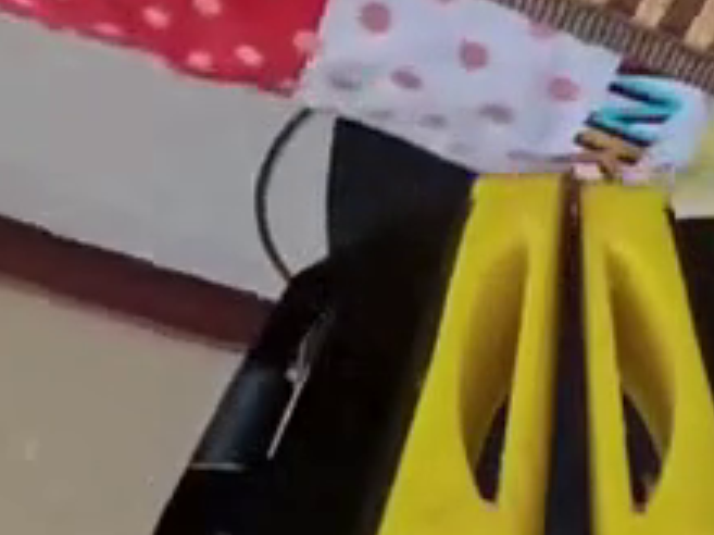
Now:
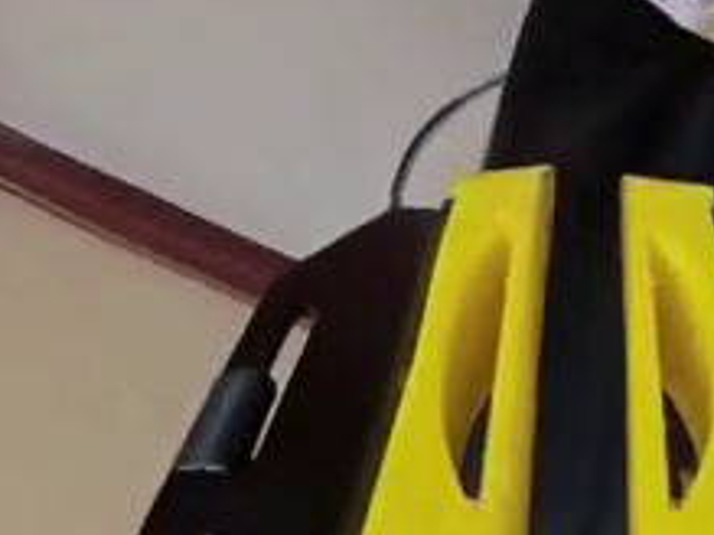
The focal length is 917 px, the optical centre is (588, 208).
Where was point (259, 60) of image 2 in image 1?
[106, 78]
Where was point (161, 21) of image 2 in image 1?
[0, 46]
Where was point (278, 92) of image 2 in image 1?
[129, 108]
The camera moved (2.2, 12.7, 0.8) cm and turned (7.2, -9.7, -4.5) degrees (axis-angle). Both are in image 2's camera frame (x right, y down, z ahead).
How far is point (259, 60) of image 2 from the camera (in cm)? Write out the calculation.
In image 1: (106, 78)
Lens distortion: too large to triangulate
Depth ≈ 113.1 cm
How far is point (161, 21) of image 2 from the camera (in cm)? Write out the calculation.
In image 1: (0, 46)
Lens distortion: too large to triangulate
Depth ≈ 110.8 cm
